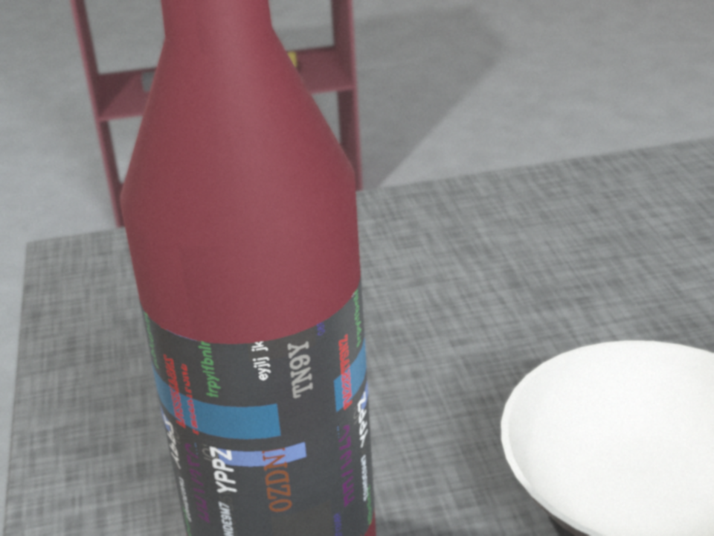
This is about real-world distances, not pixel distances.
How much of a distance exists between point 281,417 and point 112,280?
31.9 centimetres

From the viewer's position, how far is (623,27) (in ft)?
9.718

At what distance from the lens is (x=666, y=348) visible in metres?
0.503

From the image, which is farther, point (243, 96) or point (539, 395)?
point (539, 395)

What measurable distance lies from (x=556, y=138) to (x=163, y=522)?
205.3cm

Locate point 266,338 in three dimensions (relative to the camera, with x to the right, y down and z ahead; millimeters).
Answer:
(-28, 22, 330)

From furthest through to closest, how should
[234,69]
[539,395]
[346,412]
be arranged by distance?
[539,395] → [346,412] → [234,69]

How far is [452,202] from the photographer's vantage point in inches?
27.42

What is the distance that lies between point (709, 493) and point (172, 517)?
23.8 centimetres

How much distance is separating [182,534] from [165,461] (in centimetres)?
4.9

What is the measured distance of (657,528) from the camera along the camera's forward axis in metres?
0.448

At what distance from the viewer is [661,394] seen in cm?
50.3

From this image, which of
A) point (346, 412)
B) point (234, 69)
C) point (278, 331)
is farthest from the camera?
point (346, 412)

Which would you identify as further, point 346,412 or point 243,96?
point 346,412

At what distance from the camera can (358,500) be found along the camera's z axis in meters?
0.392

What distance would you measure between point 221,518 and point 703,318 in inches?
12.45

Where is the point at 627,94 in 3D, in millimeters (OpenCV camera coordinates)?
(663, -424, 2586)

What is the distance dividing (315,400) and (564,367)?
0.615 ft

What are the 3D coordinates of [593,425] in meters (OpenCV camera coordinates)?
(0.112, 0.074, 0.499)

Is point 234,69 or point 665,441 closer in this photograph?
point 234,69

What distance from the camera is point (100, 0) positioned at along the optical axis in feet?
11.124

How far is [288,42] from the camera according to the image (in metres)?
2.994

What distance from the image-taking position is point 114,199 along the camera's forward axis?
209.8cm
